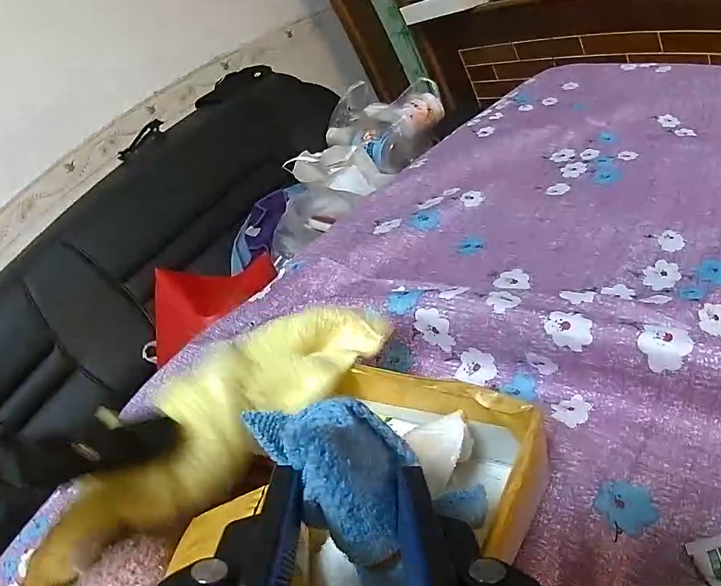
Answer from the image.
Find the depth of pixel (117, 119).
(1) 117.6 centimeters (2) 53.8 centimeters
1
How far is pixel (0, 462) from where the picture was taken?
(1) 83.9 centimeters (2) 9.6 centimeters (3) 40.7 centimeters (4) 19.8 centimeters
2
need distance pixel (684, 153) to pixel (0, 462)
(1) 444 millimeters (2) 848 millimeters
1
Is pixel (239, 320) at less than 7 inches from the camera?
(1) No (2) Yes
1
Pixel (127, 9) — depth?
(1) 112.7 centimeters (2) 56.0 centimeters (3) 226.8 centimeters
1
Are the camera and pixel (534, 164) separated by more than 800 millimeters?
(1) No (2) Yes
1
